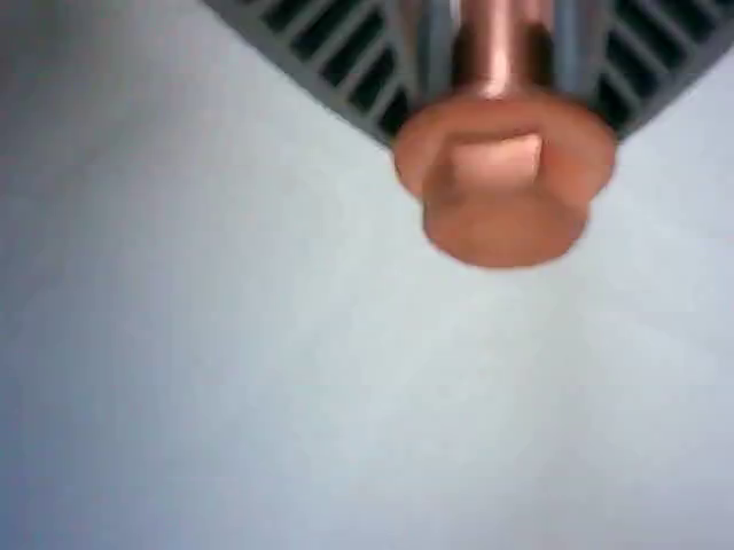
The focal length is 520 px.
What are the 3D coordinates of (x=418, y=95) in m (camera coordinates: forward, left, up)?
(0.076, -0.009, 0.025)

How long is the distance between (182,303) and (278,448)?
77mm

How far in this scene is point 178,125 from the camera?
0.492ft

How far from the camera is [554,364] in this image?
0.610 feet

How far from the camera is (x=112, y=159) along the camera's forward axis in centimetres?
15.7

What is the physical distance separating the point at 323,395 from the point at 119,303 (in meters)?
0.081

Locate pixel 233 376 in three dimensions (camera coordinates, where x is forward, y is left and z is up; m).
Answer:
(0.198, 0.046, -0.041)

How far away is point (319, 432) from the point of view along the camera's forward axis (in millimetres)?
211

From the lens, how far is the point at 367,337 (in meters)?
0.185

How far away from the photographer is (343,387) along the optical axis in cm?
19.8

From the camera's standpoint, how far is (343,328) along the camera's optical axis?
0.184 meters

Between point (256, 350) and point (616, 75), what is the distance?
150mm

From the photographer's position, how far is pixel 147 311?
0.185 meters

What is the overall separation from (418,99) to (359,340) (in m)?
0.121

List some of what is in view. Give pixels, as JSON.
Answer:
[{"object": "copper bolt", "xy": [505, 182]}]
